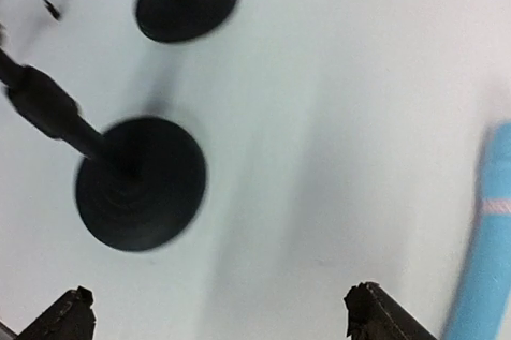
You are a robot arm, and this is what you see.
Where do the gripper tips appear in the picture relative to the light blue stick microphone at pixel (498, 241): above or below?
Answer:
below
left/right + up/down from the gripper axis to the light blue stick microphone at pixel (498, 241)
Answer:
175 mm to the right and 58 mm down
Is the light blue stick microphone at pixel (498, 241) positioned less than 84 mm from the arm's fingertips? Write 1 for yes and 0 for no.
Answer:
0
